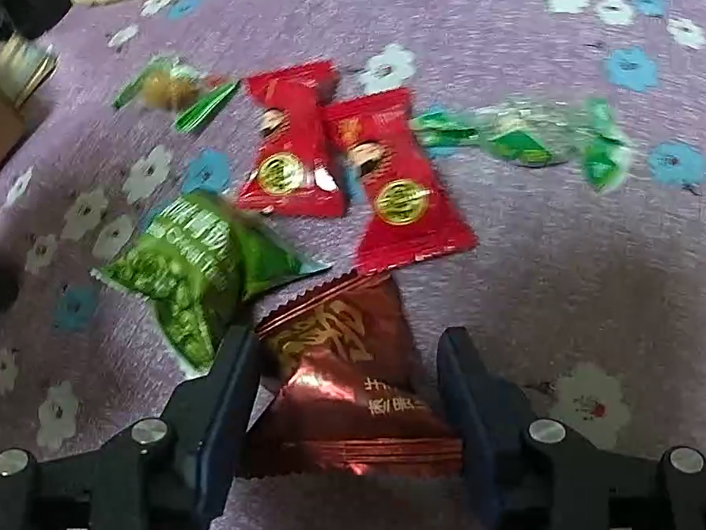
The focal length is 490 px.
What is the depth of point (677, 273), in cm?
11.8
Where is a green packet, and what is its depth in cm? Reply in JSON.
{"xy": [196, 263], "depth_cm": 12.6}
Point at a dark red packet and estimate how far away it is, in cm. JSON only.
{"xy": [354, 390], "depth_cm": 9.2}
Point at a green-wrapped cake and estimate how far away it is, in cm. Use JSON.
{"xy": [168, 93], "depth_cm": 19.7}
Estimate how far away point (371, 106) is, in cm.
16.7
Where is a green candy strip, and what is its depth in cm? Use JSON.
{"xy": [528, 141], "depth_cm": 14.1}
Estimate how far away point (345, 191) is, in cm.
15.7
